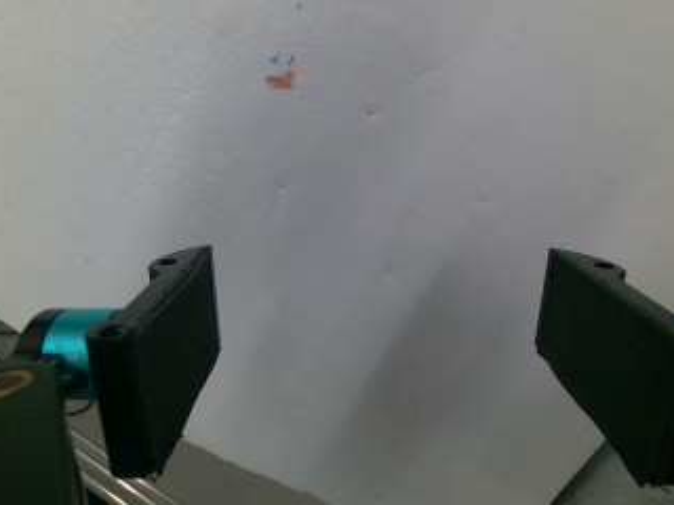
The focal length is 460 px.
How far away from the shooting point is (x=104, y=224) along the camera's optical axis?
0.166m

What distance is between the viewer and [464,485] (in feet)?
0.523

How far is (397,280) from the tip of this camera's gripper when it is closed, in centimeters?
3.9

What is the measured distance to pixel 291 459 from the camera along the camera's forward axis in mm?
170

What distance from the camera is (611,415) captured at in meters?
0.077

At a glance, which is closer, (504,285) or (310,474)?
(504,285)

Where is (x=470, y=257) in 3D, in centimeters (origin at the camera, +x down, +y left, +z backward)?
(0.2, -4.2, -14.5)

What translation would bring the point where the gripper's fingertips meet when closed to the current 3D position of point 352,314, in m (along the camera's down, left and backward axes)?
(0.013, 0.003, -0.042)

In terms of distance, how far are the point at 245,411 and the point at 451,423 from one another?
75 mm

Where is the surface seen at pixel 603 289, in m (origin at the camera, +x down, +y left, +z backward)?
(0.007, -0.047, -0.081)

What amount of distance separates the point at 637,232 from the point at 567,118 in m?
0.040

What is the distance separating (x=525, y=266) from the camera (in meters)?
0.143

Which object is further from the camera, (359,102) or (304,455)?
(304,455)

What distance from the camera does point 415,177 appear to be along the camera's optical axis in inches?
5.65

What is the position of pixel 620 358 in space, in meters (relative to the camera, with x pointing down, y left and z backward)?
(0.018, -0.047, -0.076)

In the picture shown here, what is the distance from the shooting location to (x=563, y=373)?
0.301 feet

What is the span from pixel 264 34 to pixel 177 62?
0.101ft

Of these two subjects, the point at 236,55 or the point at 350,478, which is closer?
the point at 236,55

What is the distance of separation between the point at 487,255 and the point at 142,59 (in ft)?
0.428

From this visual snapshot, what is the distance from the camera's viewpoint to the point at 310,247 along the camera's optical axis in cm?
15.4

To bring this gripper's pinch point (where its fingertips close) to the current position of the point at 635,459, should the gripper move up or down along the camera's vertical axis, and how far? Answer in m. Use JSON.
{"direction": "down", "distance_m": 0.025}

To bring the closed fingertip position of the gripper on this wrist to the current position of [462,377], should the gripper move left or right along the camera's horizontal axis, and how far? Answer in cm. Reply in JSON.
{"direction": "right", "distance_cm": 3.3}

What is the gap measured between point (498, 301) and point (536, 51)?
0.076 metres

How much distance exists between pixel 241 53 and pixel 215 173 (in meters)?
0.039

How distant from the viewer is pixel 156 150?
0.157 m
